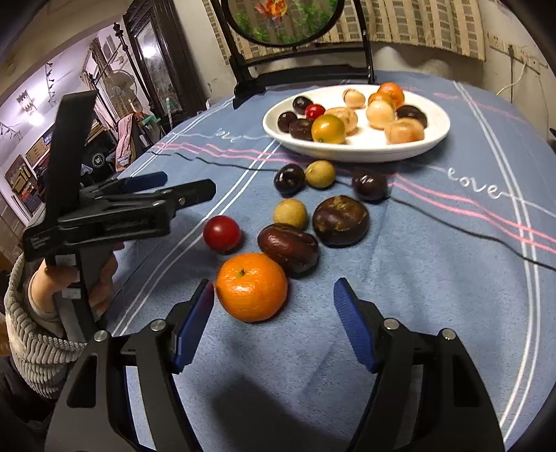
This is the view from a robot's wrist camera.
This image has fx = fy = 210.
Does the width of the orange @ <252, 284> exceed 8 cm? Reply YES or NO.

NO

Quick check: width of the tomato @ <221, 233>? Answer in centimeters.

I'd put it at 3.1 cm.

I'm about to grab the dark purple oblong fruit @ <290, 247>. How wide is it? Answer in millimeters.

Maybe 26 mm.

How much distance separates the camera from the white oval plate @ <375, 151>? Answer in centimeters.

That's 15.8 cm.

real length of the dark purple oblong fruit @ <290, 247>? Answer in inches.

It's 1.6 in long.

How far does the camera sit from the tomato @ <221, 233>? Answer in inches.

Roughly 6.3 in.

